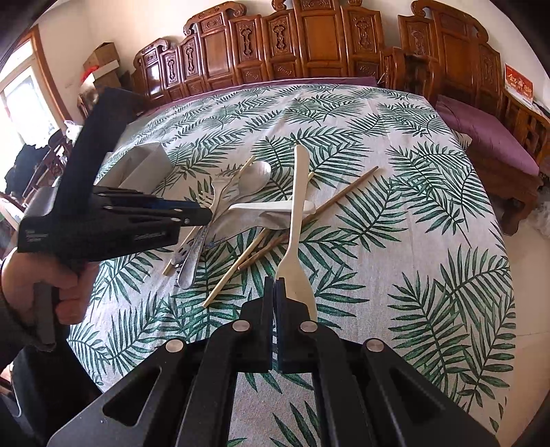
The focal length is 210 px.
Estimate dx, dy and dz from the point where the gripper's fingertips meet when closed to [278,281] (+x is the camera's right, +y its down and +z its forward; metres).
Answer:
(0.002, -0.008, -0.010)

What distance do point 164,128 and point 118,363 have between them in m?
0.625

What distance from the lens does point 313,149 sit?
0.934ft

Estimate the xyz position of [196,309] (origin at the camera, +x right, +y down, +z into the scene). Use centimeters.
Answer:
(-7.0, 7.1, 17.4)

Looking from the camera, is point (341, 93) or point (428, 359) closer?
point (428, 359)

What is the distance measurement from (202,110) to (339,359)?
0.677 meters

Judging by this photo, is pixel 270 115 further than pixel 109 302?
Yes

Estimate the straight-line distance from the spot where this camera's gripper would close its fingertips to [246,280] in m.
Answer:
0.061

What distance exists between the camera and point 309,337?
0.239ft

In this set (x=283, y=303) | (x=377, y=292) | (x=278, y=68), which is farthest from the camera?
(x=278, y=68)

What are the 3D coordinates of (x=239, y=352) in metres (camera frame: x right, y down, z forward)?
(-0.013, 0.045, 0.069)

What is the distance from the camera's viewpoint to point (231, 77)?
1117 mm

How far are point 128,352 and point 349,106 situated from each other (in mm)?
549

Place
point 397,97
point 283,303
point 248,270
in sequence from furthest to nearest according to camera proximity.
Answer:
point 397,97 > point 248,270 > point 283,303

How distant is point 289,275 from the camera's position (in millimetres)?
139

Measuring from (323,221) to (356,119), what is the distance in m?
0.256

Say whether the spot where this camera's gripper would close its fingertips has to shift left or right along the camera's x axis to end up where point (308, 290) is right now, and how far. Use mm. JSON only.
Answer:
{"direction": "right", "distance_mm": 24}

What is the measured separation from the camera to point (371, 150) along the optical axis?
0.266 m

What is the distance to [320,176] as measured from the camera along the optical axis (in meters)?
0.248

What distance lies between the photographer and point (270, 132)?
1.127 ft

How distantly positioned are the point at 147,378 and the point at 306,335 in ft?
0.200

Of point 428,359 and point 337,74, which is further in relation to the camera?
point 337,74

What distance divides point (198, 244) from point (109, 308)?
14.8 cm

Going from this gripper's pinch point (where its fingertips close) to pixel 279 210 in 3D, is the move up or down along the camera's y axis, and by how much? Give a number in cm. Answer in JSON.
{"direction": "up", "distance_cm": 5.7}

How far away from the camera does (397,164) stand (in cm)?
24.1

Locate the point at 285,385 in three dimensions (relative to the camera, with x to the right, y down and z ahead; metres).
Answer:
(0.009, 0.112, 0.124)

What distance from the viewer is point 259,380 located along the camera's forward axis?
0.130 metres
